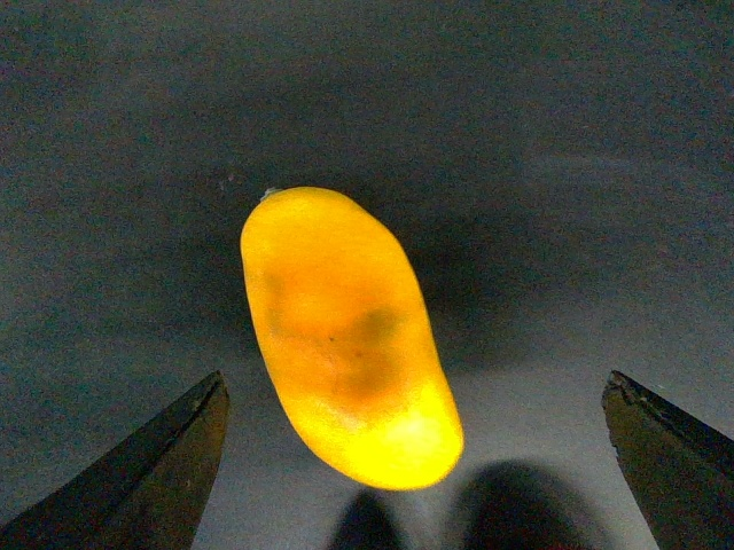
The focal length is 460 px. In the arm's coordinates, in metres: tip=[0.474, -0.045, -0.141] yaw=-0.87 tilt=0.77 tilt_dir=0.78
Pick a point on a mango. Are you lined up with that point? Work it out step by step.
Mango: pixel (344, 331)
Where the gripper would land if it went straight down: (402, 386)
Gap right in the image ≈ -0.019 m
Gap up in the image ≈ 0.018 m
Image right, in the arm's axes = (cos(yaw), sin(yaw)) = (cos(-0.87), sin(-0.87)) = (0.645, -0.764)
Image up, in the arm's axes = (-sin(yaw), cos(yaw)) = (0.764, 0.645)
Move = gap right · image right + gap up · image up = -0.019 · (0.645, -0.764) + 0.018 · (0.764, 0.645) = (0.001, 0.026) m
Goal = tip + move = (0.474, -0.045) + (0.001, 0.026) = (0.475, -0.019) m
Length of the move = √(0.001² + 0.026²) = 0.026 m
Lined up (within 0.02 m)? 0.026 ≥ 0.02, so no
